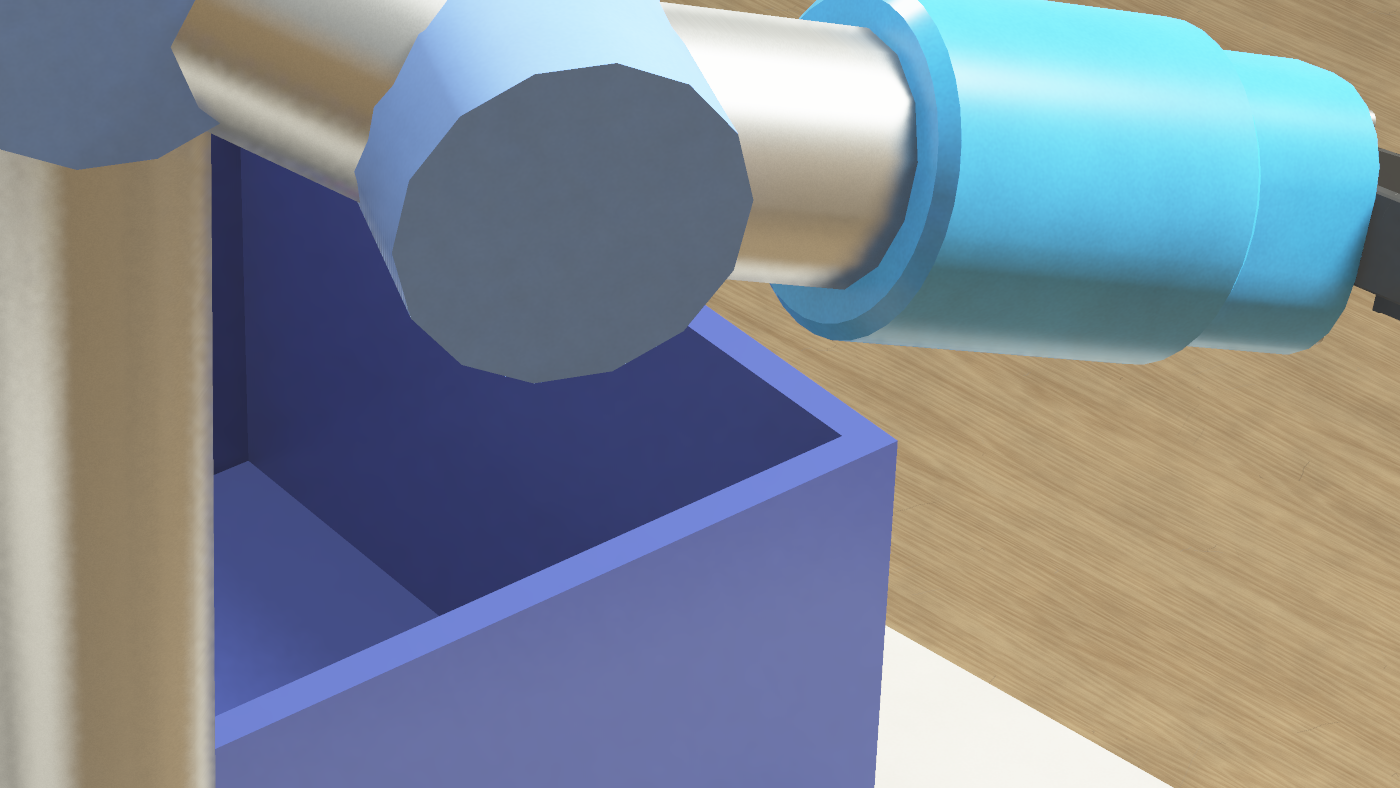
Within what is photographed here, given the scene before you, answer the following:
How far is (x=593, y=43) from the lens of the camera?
2.730 feet

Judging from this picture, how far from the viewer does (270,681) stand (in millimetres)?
1452

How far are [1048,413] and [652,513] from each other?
181.3 centimetres

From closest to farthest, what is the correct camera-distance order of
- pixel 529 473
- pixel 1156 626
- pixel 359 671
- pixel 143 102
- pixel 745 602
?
pixel 143 102, pixel 359 671, pixel 745 602, pixel 529 473, pixel 1156 626

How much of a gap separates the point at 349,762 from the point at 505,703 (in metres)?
0.048

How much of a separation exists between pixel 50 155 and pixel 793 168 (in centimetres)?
13.3

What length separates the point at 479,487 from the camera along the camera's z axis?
143.5cm

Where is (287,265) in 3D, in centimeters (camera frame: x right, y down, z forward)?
(-12.6, -3.9, 148.1)

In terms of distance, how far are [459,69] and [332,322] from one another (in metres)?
0.643

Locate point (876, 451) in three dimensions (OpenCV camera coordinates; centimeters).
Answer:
(4.6, 1.5, 127.0)

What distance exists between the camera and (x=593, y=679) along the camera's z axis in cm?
123.9

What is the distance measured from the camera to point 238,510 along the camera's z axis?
4.997ft

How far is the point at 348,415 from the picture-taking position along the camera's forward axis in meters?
1.483

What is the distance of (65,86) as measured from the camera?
84.6 cm

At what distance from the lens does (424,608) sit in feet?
4.869

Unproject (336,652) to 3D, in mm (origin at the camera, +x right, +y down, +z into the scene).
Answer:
(-110, 78, 1465)

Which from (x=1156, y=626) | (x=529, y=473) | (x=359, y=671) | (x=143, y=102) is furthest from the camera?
(x=1156, y=626)

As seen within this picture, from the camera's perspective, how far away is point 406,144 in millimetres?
833

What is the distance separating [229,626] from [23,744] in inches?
20.80

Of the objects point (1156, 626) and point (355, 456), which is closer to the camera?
point (355, 456)

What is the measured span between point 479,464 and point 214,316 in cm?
12.3

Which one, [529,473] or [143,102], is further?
[529,473]
